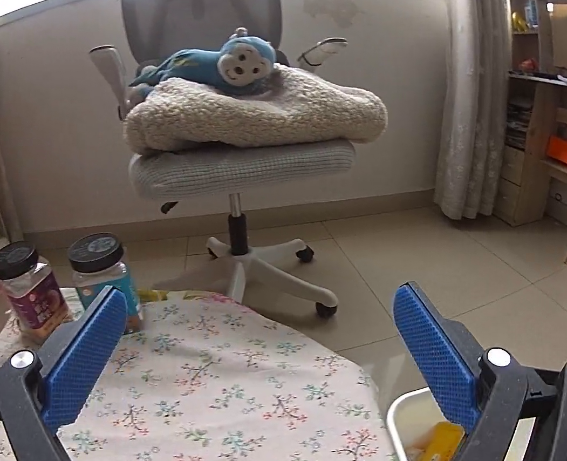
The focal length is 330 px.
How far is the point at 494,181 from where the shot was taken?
1289 mm

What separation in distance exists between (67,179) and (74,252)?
0.966m

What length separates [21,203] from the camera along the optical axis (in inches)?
45.57

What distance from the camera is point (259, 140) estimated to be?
59.2cm

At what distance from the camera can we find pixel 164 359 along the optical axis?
0.456m

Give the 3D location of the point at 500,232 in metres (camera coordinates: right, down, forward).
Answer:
(1.000, 0.037, 1.300)

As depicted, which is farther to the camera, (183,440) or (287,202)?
(287,202)

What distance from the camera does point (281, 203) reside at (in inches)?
57.09

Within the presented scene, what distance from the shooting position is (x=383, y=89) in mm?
1320

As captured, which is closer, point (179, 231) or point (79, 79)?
point (79, 79)

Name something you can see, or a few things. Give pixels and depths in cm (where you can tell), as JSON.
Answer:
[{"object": "bin", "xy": [400, 419]}, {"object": "floral cloth", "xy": [224, 395], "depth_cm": 41.0}, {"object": "grey office chair", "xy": [235, 157], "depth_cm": 58.0}]

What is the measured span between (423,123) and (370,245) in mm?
657

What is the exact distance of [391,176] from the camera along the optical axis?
150.2cm

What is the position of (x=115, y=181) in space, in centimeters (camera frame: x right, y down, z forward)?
(-69.1, -19.1, 124.1)

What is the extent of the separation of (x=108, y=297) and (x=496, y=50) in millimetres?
1541

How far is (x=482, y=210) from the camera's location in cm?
135.6

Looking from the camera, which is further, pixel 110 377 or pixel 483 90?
pixel 483 90

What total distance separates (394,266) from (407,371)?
0.479m
